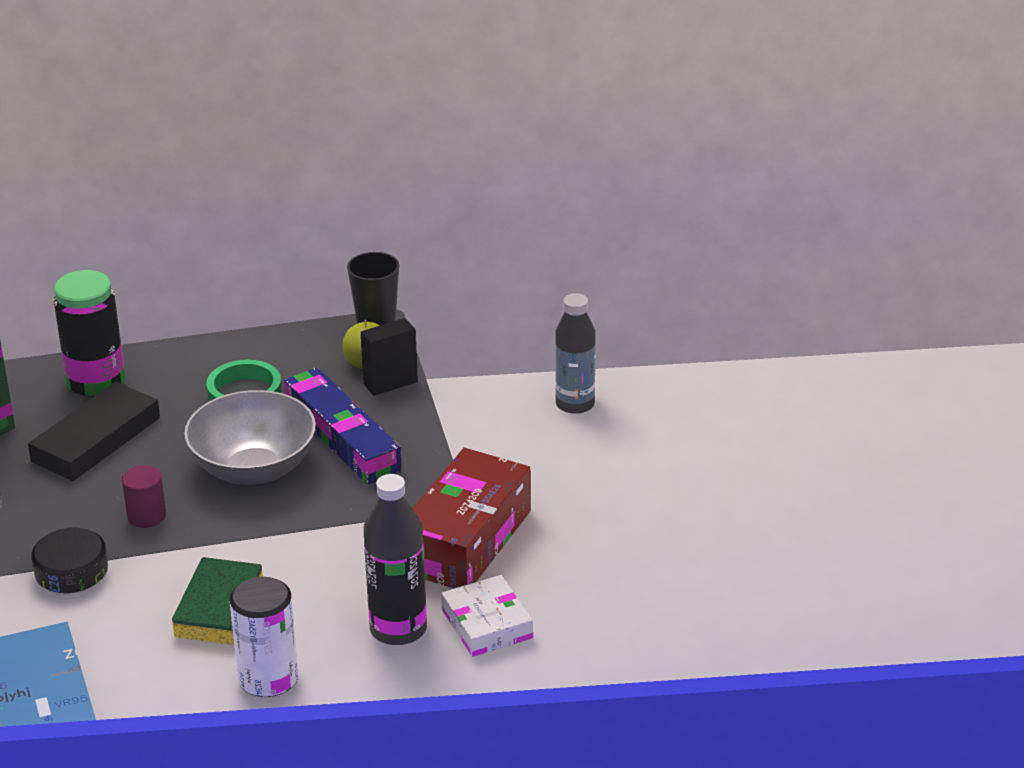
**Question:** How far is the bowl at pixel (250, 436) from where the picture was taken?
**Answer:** 2.86 m.

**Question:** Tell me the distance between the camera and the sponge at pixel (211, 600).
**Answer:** 2.58 m.

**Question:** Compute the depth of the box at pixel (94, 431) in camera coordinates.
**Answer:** 2.84 m.

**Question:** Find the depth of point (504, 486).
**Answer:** 2.68 m.

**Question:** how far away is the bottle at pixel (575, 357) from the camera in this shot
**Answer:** 2.86 m.

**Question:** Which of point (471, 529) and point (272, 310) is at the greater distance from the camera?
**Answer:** Point (272, 310).

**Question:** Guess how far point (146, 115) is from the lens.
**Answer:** 3.12 m.

